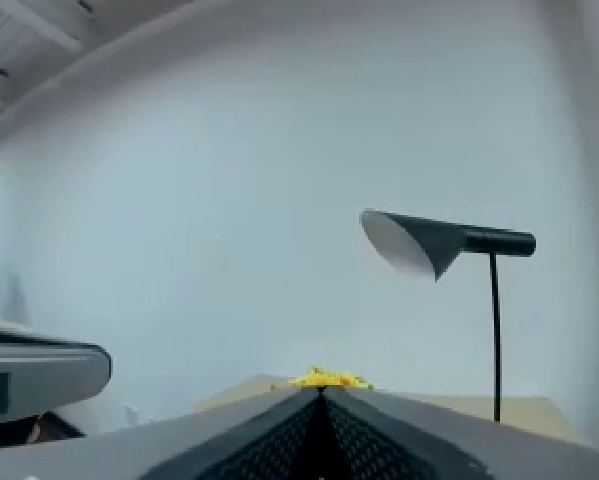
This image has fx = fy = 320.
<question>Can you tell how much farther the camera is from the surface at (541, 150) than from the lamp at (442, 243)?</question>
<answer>18.2 inches</answer>
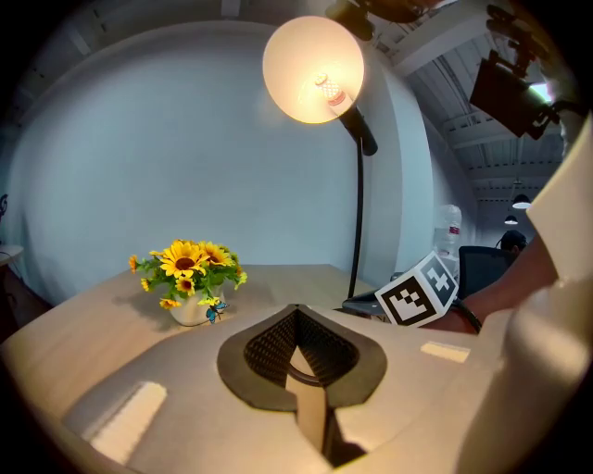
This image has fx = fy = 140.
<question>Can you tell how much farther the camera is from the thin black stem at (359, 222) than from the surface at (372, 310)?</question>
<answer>2.8 inches</answer>
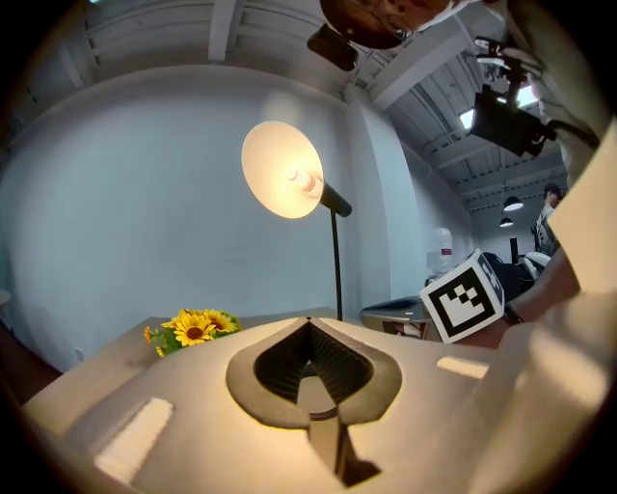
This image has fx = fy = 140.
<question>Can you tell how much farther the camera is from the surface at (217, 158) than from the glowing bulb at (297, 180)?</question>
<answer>20.0 inches</answer>
